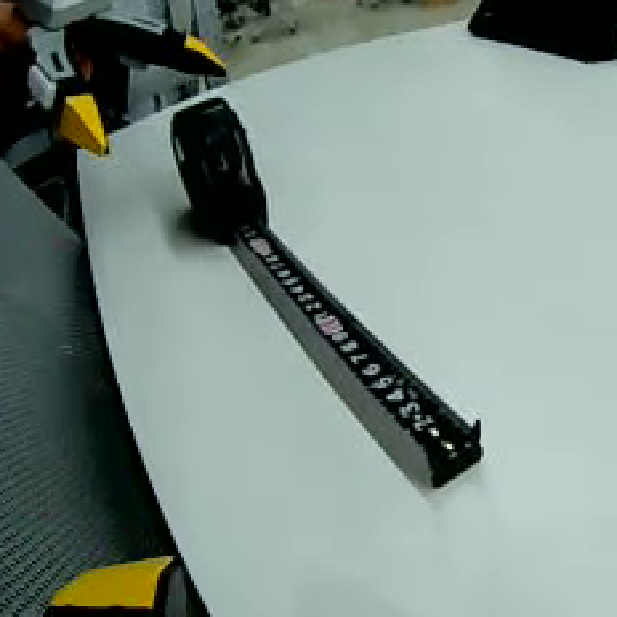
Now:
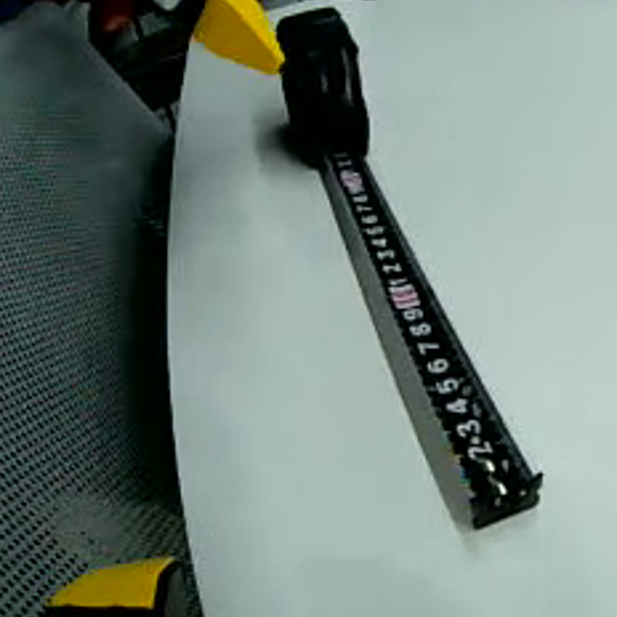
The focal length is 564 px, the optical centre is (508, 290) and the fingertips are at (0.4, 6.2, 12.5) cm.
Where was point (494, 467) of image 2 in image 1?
[439, 432]
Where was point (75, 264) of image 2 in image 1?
[22, 349]
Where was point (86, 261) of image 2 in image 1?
[31, 346]
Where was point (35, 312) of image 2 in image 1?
out of view
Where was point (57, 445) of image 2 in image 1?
[39, 493]
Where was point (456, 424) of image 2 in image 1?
[397, 408]
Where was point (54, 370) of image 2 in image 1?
[21, 430]
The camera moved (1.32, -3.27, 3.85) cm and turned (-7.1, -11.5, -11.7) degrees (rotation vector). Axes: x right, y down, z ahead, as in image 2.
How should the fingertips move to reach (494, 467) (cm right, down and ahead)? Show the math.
Same point in image 1: (439, 432)
Lens distortion: small
Corrected for the turn = (439, 432) rotated by (7.1, 11.5, 11.7) degrees = (533, 354)
Shift in y = 354 - 467 = -113 px
Pixels from centre = 354 - 290 = 64 px
Depth = (focal length · move down - pixels from centre · move ahead) / shift = (564 · (-3.27) - 64 · 3.85) / (-113) = (-1844.28 - 246.4) / (-113) = -2090.68 / (-113) = 18.5 cm
Right of the camera ≈ -0.5 cm
Down from the camera ≈ 6.0 cm
Offset = (right, down, depth) - fingertips = (-0.5, 6.0, 18.5) - (0.4, 6.2, 12.5) = (-0.9, -0.2, 6.0) cm
Would the fingertips close on that exact spot? no
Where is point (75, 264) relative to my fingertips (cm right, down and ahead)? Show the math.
Same point in image 1: (22, 349)
Lens distortion: too large to triangulate
Estimated depth ≈ 23.2 cm
Right of the camera ≈ -22.7 cm
Down from the camera ≈ -1.4 cm
Offset = (right, down, depth) - fingertips = (-22.7, -1.4, 23.2) - (0.4, 6.2, 12.5) = (-23.1, -7.6, 10.7) cm
Would the fingertips close on that exact spot? no
